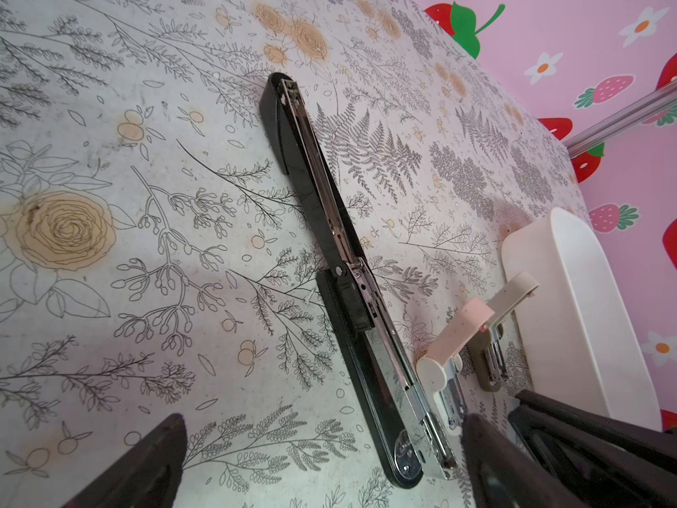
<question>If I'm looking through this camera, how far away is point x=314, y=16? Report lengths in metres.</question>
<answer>0.308 metres</answer>
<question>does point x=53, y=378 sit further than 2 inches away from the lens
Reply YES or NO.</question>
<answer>YES</answer>
